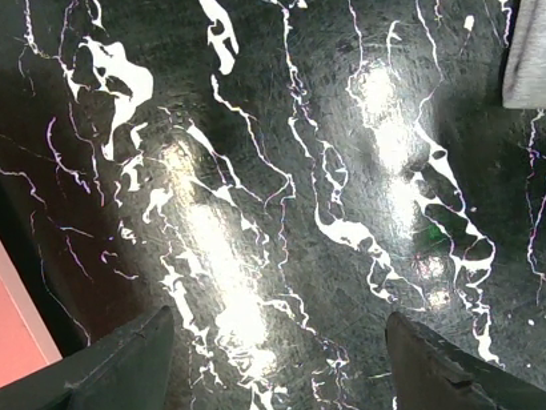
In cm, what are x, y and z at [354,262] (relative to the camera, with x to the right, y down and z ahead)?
(4.6, 3.3, 28.9)

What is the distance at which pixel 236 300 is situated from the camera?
29.2 centimetres

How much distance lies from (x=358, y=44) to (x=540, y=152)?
11.5cm

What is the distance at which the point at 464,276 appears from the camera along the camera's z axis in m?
0.294

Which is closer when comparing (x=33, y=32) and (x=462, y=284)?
(x=33, y=32)

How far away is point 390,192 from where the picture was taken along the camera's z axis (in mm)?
282

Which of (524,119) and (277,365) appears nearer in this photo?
(524,119)

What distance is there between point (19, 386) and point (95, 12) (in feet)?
0.697

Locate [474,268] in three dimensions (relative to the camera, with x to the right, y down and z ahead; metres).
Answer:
(0.116, 0.036, 0.293)

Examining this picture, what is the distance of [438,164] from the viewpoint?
0.279m

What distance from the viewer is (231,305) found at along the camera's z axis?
29.3cm

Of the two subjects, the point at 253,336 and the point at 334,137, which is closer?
the point at 334,137

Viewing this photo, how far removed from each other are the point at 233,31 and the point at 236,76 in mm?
21

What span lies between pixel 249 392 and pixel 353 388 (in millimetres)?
64

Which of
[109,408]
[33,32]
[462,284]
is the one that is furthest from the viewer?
[462,284]

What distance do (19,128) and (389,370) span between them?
0.245 meters

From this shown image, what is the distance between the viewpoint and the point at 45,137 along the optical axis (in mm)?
269

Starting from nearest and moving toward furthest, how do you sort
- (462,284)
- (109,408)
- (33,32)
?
1. (109,408)
2. (33,32)
3. (462,284)

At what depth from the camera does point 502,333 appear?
0.304 m

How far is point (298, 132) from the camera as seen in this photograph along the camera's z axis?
0.893 ft

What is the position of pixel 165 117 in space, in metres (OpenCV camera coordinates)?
(-0.054, -0.043, 0.268)

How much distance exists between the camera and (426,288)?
295 mm

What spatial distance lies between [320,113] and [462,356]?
0.602 ft
